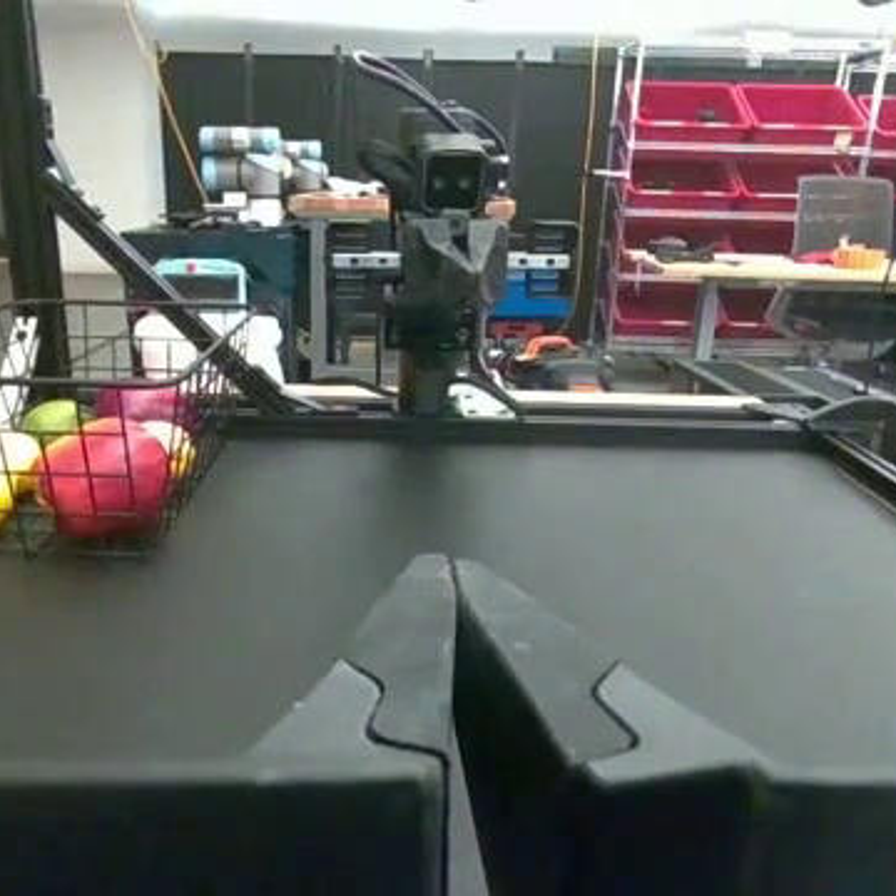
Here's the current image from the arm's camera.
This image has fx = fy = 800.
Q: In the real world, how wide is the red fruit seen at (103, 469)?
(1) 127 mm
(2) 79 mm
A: 2
